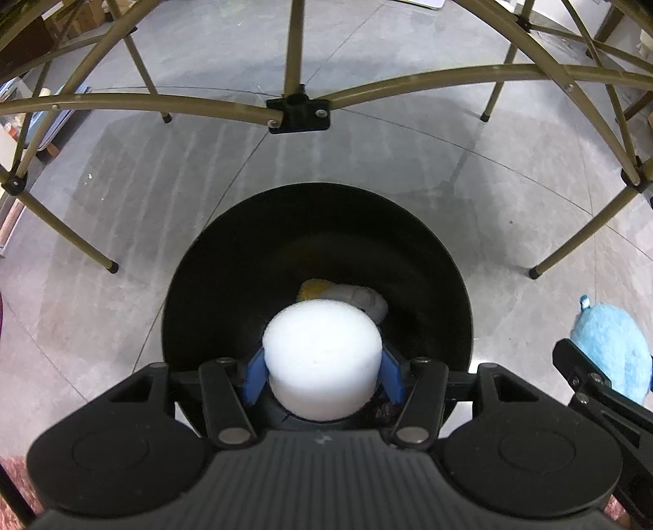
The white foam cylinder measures 47 millimetres across.
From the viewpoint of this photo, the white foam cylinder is 112 millimetres away.
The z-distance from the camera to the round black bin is 285 millimetres.
